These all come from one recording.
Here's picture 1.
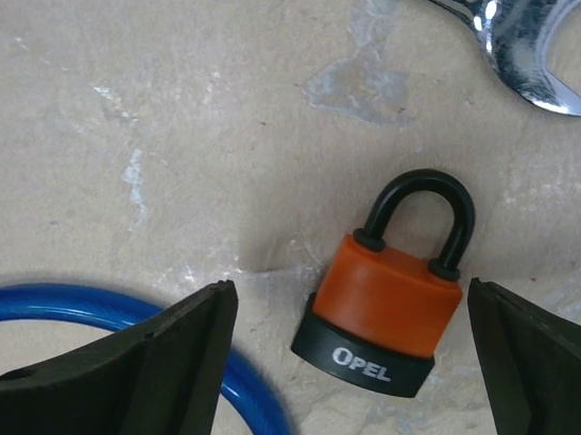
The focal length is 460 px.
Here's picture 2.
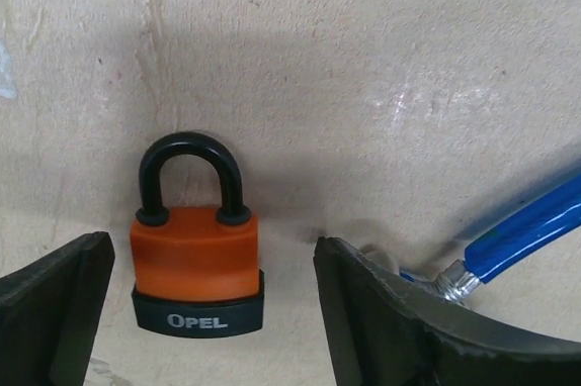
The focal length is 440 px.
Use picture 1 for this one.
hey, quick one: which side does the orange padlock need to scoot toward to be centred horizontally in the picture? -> left
